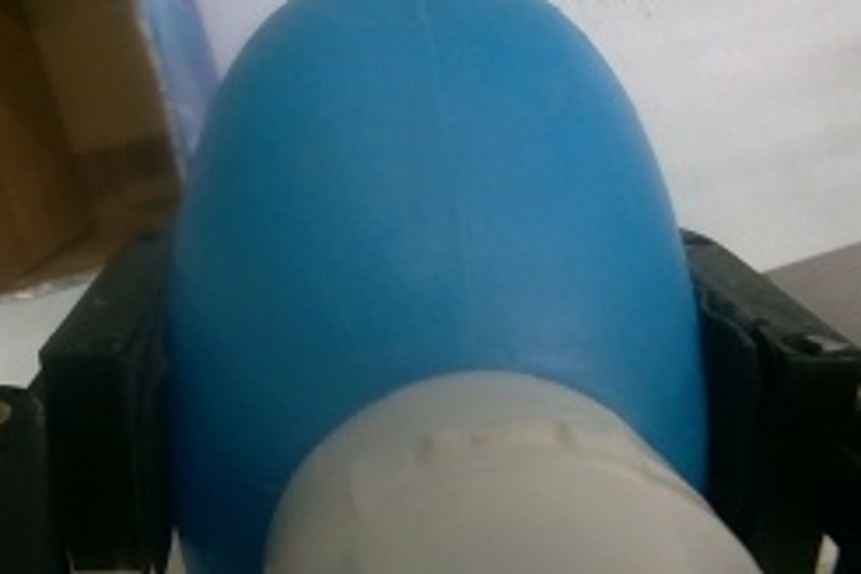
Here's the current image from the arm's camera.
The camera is 45.4 cm above the table.
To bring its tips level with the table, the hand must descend 34.4 cm.
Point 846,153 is 0.0 cm above the table.
